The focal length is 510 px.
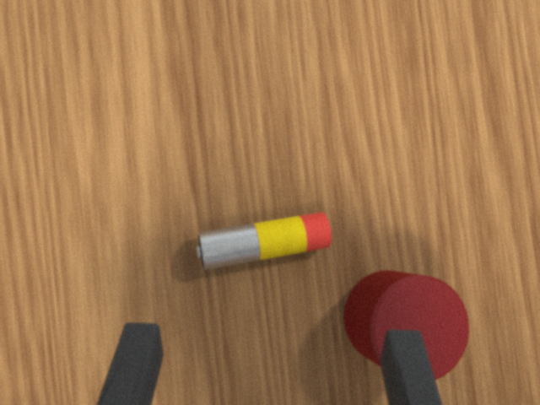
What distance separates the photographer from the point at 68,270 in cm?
19.0

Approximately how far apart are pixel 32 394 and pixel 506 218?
205mm

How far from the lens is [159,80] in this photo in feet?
0.658

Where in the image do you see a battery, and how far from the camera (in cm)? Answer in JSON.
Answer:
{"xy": [263, 240], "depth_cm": 19.0}

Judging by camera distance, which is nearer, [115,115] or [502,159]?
[115,115]

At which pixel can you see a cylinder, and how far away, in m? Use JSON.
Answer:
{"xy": [407, 310], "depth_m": 0.181}

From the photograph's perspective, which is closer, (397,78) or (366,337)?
(366,337)

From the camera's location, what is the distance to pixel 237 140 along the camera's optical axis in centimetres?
20.5

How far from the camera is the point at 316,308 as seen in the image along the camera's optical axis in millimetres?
206

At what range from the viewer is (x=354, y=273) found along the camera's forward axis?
21.0 centimetres

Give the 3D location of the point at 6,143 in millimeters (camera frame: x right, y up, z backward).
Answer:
(-98, 22, -189)

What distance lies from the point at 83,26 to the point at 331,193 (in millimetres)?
118

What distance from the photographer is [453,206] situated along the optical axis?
0.725 ft

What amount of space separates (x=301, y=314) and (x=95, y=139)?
10.6 centimetres

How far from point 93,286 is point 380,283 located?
0.108 metres

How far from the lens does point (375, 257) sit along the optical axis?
0.213m

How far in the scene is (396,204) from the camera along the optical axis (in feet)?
0.708

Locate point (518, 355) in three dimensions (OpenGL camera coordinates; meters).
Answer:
(0.109, -0.067, -0.222)

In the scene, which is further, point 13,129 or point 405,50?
point 405,50
